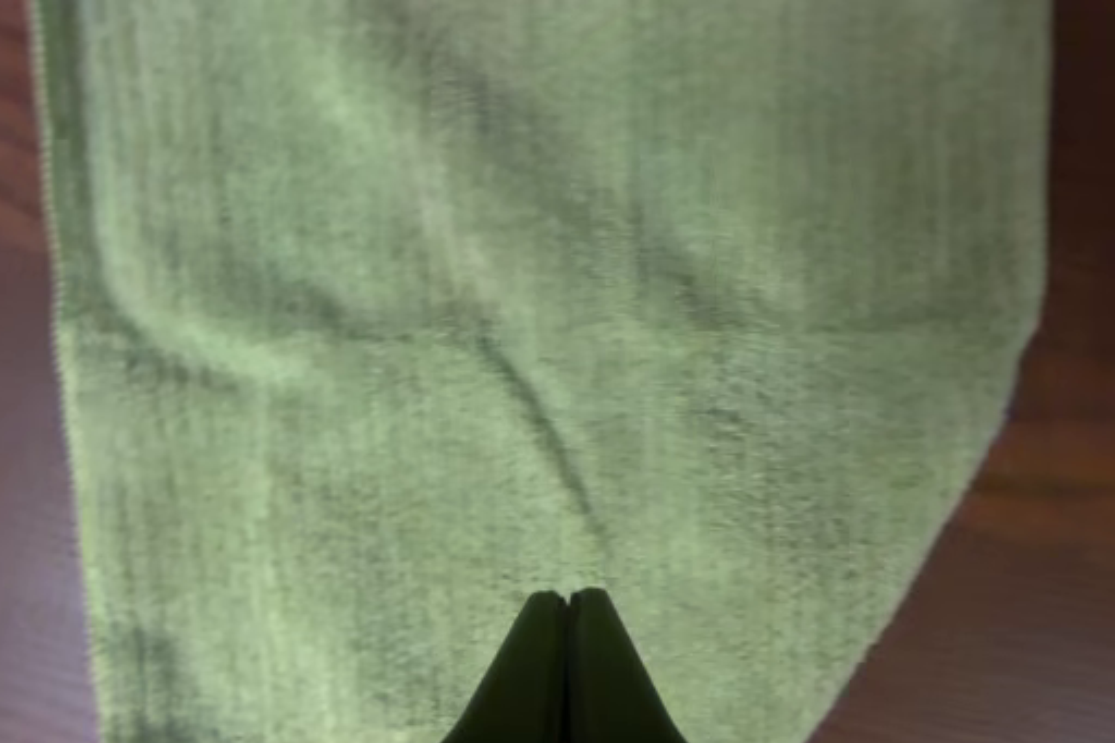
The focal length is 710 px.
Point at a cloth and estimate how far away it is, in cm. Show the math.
Position in the image: (549, 279)
Endpoints: (64, 392), (1007, 392)
Apparent size = 1007 - 64 = 943 px
Physical size: about 30.1 cm
Depth = focal length * physical size / apparent size = 710 * 30.1 / 943 = 22.7 cm
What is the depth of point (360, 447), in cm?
22.6
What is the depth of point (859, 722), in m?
0.237
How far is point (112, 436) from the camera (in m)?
0.226
